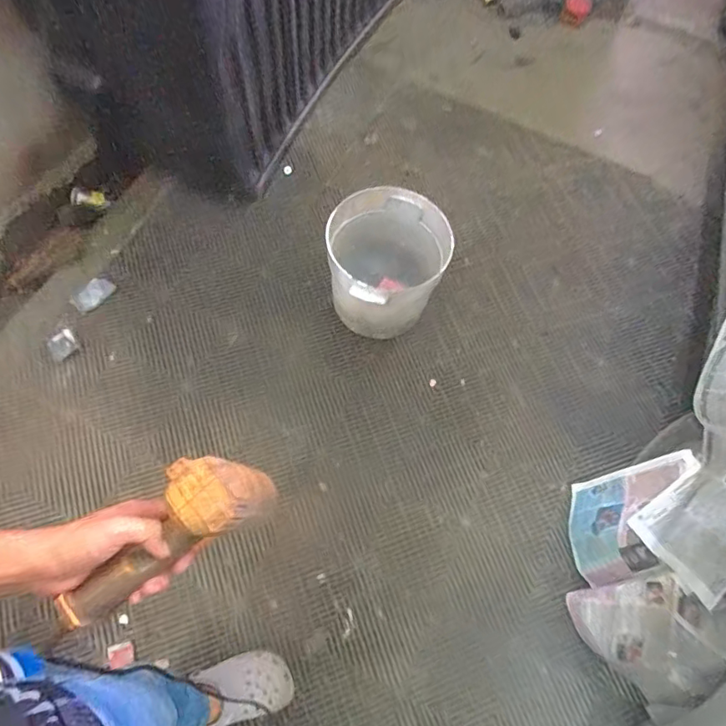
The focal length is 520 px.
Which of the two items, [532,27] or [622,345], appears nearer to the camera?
[622,345]

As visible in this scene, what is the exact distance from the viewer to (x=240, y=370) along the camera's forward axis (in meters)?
1.448

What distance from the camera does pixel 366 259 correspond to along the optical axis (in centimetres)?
141.3

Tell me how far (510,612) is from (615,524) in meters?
0.313

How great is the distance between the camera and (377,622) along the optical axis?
1185 millimetres

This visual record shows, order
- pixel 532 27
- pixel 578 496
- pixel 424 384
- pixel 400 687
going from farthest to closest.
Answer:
pixel 532 27 → pixel 424 384 → pixel 578 496 → pixel 400 687

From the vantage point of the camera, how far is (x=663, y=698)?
0.865 m

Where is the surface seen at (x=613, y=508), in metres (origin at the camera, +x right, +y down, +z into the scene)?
(0.563, 0.327, 1.160)

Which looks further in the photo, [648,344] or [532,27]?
[532,27]

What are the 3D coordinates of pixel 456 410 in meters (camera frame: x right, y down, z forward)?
(0.251, 0.128, 1.402)

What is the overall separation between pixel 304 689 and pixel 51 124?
1.557 m

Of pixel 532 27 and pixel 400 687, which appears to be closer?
pixel 400 687

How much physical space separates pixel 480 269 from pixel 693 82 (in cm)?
107.3

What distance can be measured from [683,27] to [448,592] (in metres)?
2.097

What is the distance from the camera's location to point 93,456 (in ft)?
4.469

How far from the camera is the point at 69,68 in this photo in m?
1.288

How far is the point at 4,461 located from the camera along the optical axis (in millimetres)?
1355

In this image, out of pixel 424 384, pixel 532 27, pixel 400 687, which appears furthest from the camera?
pixel 532 27

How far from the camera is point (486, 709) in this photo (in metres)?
1.118

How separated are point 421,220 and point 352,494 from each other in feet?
2.380

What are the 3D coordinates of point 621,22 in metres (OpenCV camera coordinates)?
(0.981, -1.290, 1.986)

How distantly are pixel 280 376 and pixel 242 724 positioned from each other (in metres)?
0.803

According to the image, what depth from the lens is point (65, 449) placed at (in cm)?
137.2
